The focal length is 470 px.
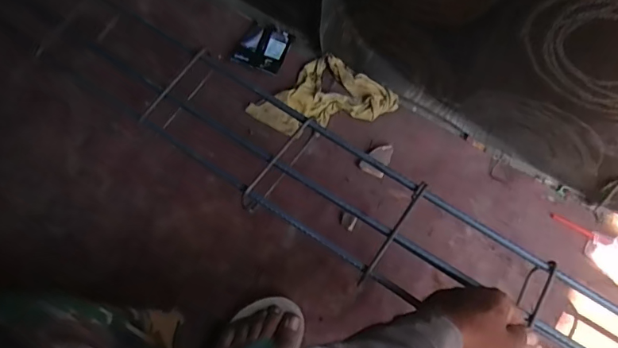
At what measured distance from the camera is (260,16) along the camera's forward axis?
932mm

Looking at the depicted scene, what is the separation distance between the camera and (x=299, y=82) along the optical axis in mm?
871

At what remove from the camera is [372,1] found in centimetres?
72.4

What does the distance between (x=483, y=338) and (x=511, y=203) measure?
393mm

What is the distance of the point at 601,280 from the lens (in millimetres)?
737

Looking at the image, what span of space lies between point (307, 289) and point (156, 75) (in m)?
0.51

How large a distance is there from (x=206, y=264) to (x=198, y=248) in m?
0.03

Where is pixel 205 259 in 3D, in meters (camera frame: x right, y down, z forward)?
(-0.163, 0.134, 0.738)

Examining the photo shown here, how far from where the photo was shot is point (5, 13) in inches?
36.11

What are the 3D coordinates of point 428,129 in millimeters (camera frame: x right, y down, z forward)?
(215, -81, 844)

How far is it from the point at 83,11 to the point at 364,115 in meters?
0.49

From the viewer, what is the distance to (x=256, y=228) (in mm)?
769

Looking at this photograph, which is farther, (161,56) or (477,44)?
(161,56)

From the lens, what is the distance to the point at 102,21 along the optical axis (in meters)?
0.78

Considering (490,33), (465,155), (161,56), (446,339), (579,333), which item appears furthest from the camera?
(161,56)

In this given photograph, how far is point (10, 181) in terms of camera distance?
816 millimetres

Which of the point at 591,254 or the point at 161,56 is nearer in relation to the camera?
the point at 591,254

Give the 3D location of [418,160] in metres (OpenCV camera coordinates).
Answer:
(0.192, -0.024, 0.824)

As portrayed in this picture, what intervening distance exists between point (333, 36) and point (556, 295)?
0.56 meters

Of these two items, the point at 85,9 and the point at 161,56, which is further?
the point at 161,56

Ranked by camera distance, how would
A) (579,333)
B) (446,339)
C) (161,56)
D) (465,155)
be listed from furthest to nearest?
(161,56), (465,155), (579,333), (446,339)

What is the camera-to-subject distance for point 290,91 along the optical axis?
854mm

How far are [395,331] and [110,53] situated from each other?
0.70 meters
